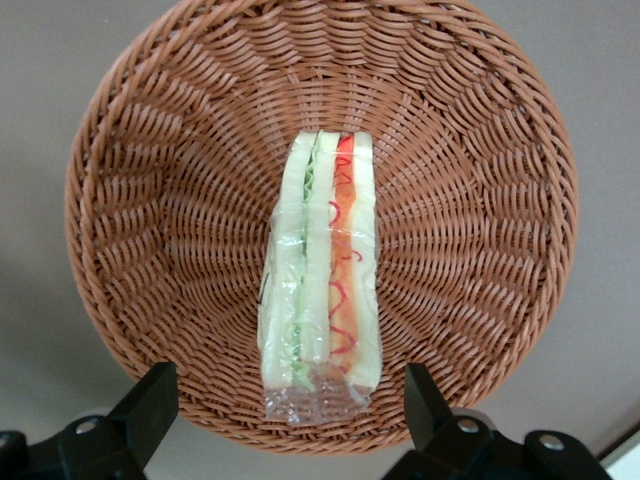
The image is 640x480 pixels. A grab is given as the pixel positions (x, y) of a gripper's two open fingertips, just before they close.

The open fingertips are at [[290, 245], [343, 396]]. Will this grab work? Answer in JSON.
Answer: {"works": false, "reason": "slips"}

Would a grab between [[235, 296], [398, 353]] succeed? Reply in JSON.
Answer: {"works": true}

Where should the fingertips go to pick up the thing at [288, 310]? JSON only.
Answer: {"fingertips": [[238, 295], [400, 312]]}

